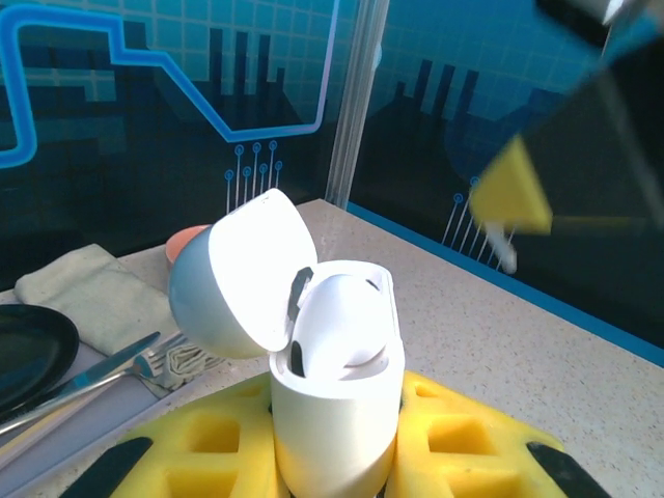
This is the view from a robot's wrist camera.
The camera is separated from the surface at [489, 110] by 65.5 cm.
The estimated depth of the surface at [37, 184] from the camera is 44.4 cm.
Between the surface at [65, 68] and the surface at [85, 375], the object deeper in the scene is the surface at [65, 68].
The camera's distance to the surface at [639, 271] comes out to 58.5 cm.
